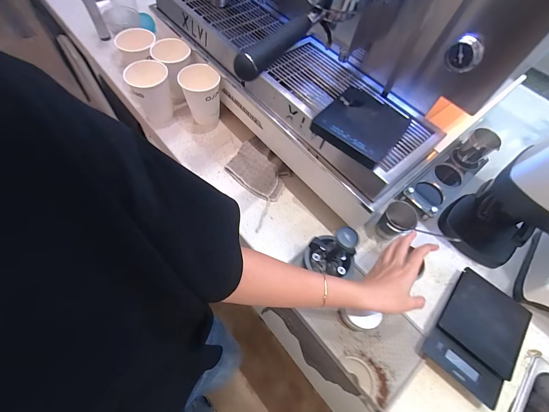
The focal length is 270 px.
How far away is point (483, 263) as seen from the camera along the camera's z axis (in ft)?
1.741

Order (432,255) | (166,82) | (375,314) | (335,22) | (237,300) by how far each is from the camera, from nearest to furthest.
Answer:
(237,300) → (335,22) → (375,314) → (432,255) → (166,82)

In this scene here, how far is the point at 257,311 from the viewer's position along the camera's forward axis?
111.2cm

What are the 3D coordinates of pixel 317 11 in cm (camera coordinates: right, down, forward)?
(5.8, -26.5, 37.1)

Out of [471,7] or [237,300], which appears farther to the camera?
[471,7]

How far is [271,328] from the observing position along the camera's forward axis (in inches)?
43.63

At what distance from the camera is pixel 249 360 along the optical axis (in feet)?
3.563

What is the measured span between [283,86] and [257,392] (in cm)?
108.0

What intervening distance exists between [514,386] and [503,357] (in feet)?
0.186

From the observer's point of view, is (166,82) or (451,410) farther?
(166,82)

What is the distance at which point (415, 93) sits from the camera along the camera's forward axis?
53.0cm

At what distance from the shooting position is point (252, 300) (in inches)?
13.73

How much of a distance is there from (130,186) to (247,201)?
1.247 ft

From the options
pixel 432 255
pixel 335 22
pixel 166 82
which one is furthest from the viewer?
pixel 166 82

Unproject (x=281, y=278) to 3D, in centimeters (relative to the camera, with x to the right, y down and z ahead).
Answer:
(1.0, 9.5, 35.4)

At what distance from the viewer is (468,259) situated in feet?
1.754

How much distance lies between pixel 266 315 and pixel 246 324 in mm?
91

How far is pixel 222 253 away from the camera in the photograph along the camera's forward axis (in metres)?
0.295

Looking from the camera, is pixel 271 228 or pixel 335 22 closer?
pixel 335 22

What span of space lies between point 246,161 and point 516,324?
0.563 meters

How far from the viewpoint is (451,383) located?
43.3cm

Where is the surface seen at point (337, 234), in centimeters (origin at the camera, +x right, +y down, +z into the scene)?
(9.1, 4.1, 39.5)

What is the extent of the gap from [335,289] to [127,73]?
56.8 cm
